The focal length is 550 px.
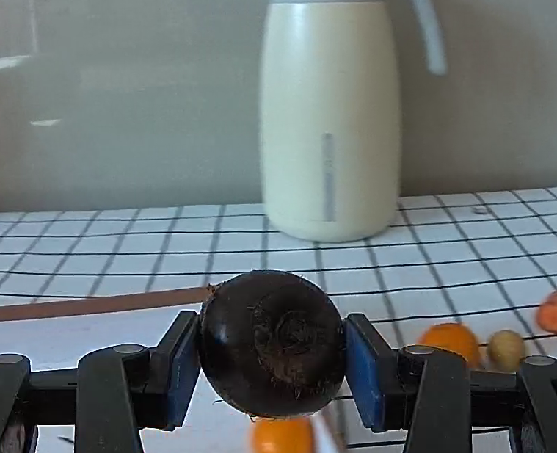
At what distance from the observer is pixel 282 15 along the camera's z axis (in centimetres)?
44.8

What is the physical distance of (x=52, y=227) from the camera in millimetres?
557

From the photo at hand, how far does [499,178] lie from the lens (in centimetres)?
61.3

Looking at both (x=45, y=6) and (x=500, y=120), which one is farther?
(x=500, y=120)

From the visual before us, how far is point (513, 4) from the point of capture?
1.764ft

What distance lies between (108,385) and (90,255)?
435 mm

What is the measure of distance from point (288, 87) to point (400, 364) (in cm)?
38.2

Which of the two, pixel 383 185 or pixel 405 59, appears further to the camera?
pixel 405 59

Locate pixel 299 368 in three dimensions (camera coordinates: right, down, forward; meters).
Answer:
(0.005, 0.034, 0.130)

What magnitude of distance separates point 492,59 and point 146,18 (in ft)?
1.26

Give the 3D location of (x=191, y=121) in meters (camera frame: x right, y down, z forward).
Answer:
(-0.096, -0.115, 0.591)

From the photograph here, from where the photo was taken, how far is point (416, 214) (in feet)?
1.80

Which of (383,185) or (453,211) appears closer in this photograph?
(383,185)

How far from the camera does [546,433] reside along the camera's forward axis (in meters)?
0.07

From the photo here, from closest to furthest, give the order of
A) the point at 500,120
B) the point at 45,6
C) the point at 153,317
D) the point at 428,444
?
the point at 428,444 < the point at 153,317 < the point at 45,6 < the point at 500,120

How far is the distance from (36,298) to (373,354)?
1.259 feet

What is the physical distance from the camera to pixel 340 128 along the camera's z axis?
457mm

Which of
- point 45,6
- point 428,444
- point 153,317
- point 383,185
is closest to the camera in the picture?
point 428,444

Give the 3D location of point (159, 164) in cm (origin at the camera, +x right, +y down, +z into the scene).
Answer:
(-13.5, -7.0, 60.9)

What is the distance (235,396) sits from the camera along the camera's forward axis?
13.1cm

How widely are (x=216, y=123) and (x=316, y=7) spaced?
20.2cm

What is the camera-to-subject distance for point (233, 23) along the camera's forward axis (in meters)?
0.55

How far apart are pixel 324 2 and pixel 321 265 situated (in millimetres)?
222
